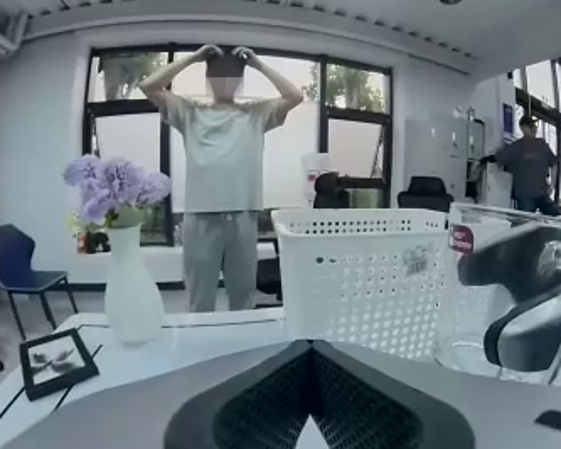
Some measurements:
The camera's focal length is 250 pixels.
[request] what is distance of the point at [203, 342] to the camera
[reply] 0.42 meters
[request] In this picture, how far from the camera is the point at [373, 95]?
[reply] 2.85 meters
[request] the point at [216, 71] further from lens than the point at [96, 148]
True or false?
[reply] false
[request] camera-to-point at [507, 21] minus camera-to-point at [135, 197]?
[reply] 1.25 meters
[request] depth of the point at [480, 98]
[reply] 2.84 meters
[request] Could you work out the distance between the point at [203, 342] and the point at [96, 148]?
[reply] 2.95 meters
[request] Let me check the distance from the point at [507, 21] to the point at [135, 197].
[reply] 3.56 meters
